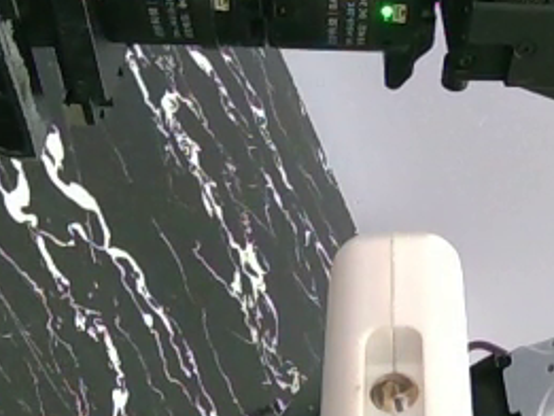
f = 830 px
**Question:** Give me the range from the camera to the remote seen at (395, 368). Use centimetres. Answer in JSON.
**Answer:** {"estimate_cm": 8.8}

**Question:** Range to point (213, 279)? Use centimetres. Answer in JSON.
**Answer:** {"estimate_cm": 52.9}

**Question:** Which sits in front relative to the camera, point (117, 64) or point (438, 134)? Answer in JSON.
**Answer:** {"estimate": "point (117, 64)"}

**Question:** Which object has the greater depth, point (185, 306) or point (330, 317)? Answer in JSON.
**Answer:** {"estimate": "point (185, 306)"}

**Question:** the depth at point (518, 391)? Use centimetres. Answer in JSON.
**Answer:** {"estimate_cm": 50.8}

